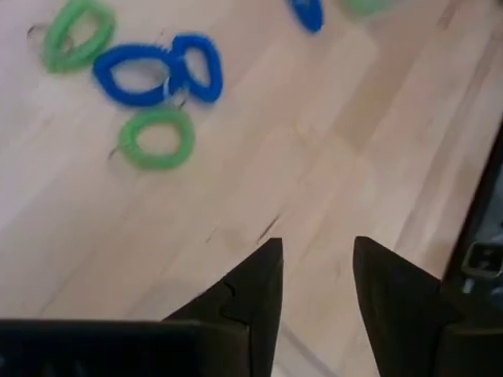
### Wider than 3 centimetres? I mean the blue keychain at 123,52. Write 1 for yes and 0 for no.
1

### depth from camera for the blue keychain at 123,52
roughly 23.6 centimetres

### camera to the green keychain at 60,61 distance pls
roughly 21.9 centimetres

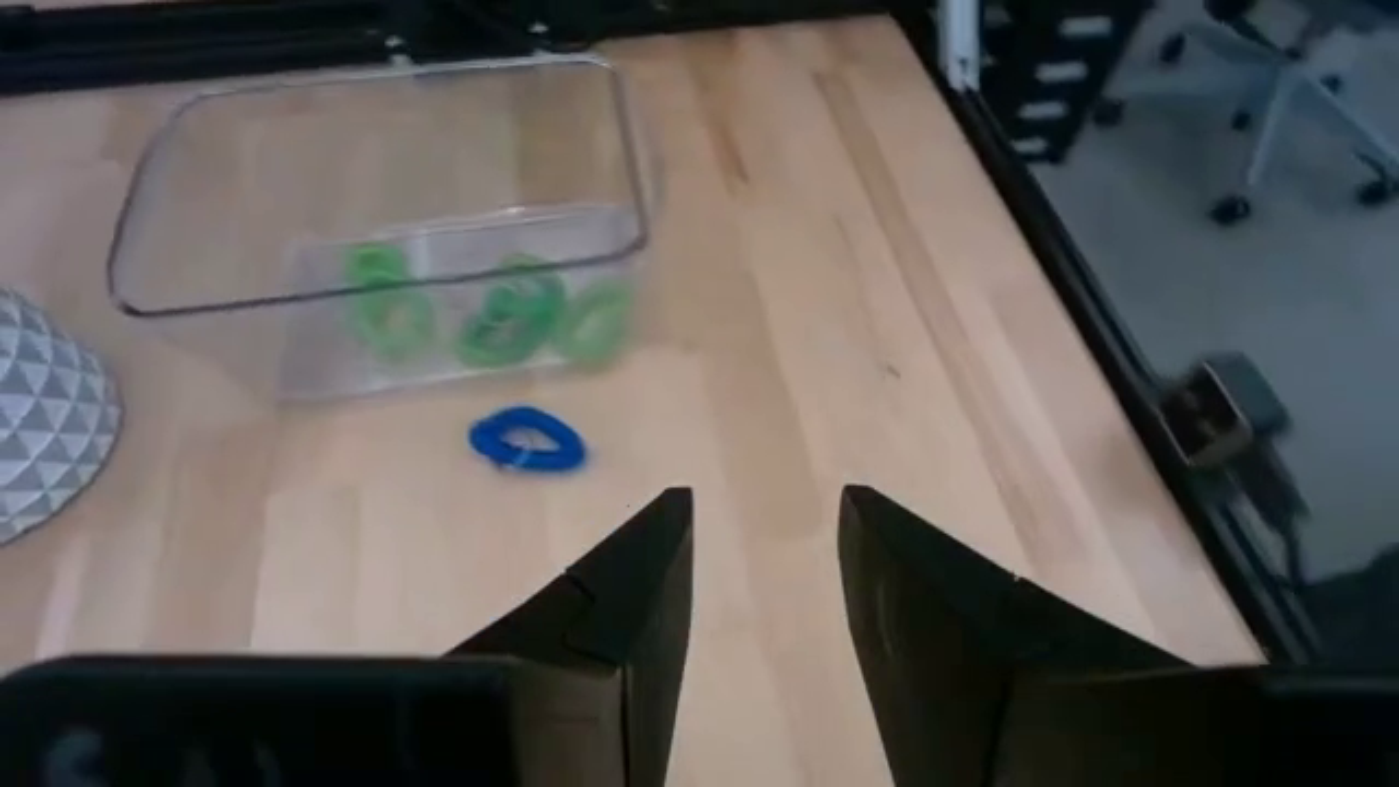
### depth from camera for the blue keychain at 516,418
roughly 38.9 centimetres

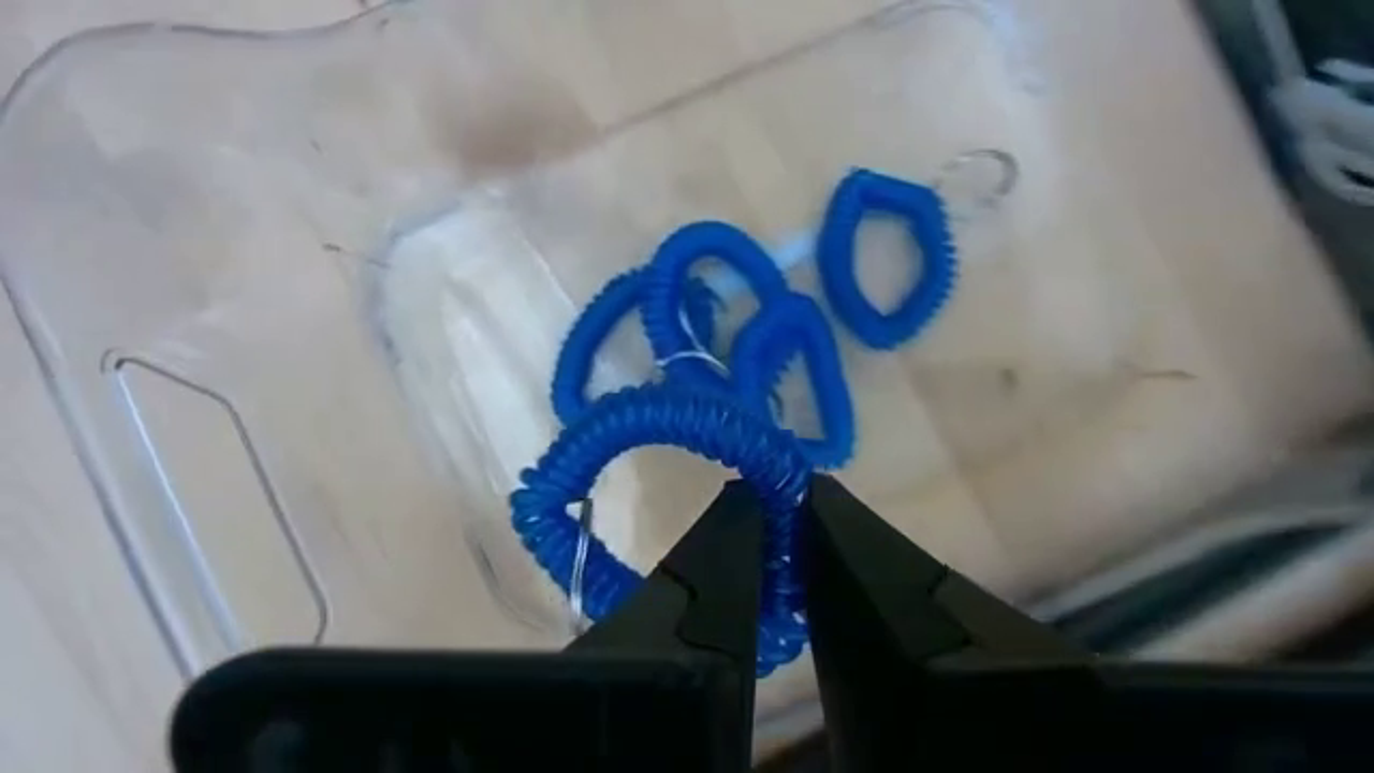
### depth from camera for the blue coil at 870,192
roughly 21.2 centimetres

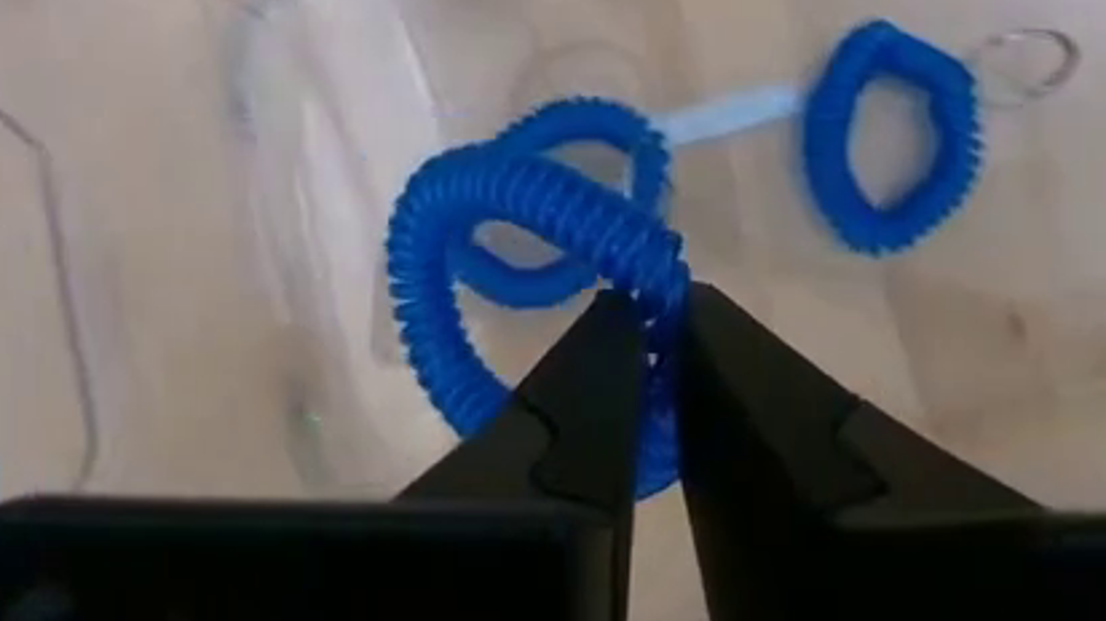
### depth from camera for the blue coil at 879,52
roughly 20.6 centimetres

